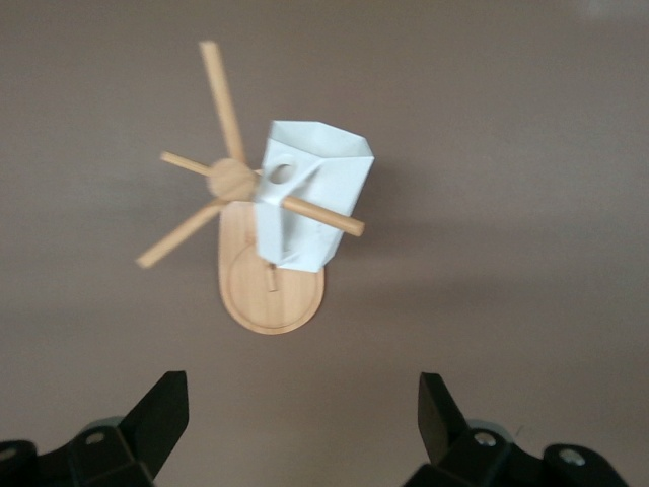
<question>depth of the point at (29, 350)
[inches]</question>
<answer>20.6 inches.</answer>
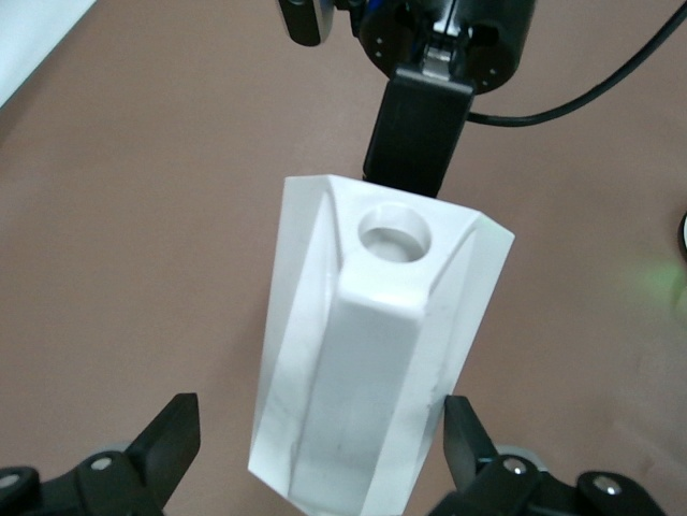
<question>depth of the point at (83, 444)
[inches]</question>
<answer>20.3 inches.</answer>
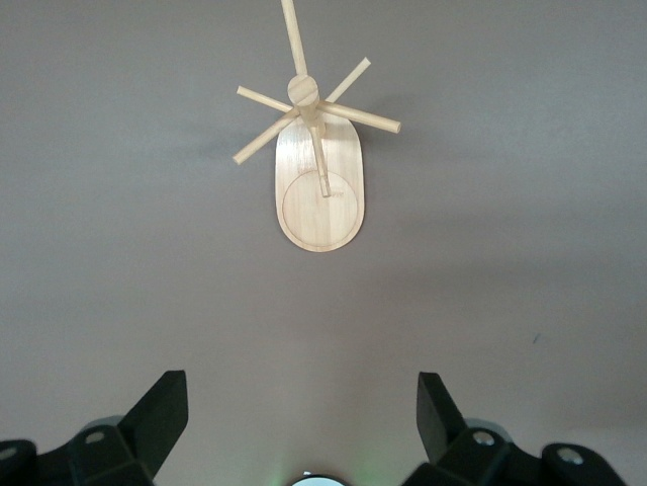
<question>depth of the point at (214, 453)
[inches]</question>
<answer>27.9 inches.</answer>
